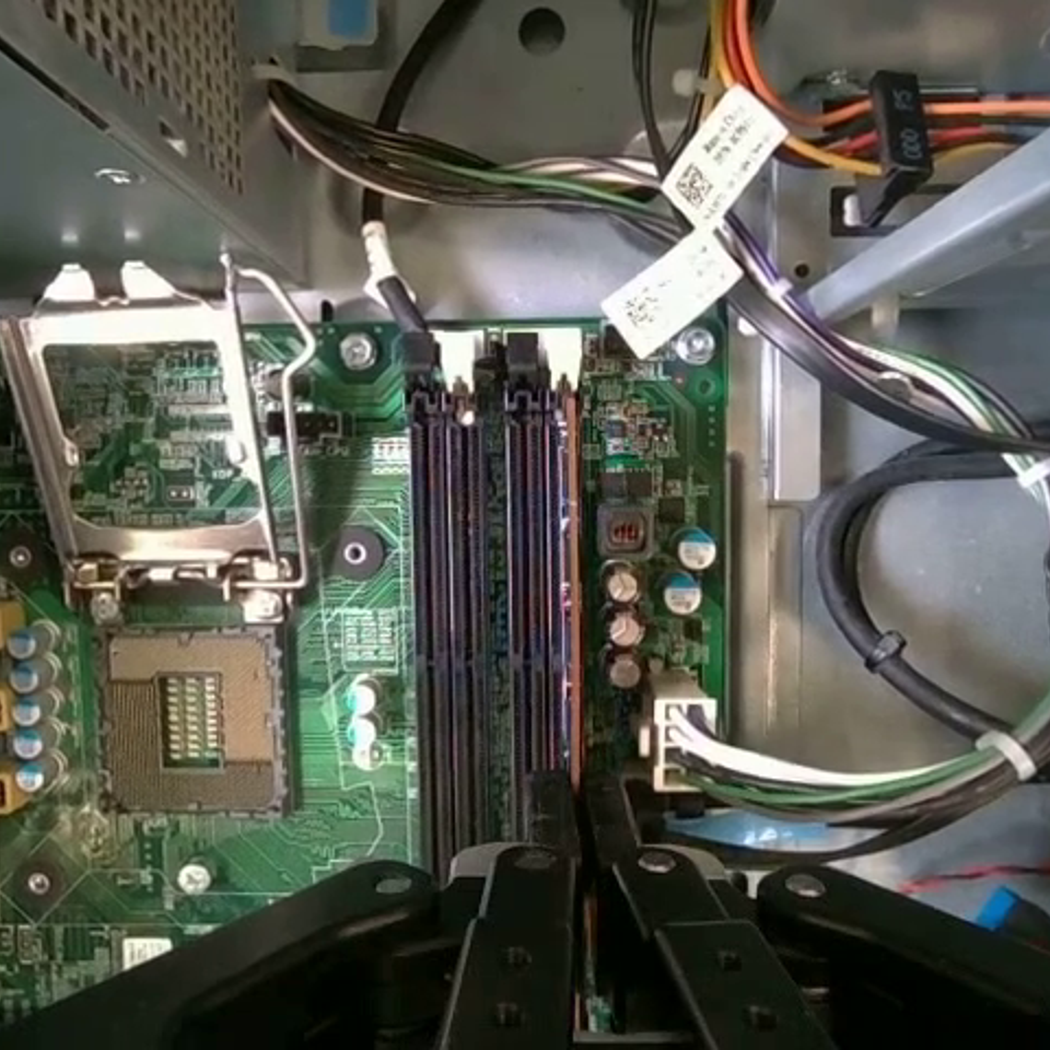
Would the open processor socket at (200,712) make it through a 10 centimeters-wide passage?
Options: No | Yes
Yes
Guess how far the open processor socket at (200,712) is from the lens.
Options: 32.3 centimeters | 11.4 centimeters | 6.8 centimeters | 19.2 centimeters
19.2 centimeters
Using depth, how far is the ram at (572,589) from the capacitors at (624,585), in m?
0.011 meters
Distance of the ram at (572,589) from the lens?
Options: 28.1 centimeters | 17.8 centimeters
17.8 centimeters
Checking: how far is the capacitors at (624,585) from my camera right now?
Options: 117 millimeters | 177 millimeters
177 millimeters
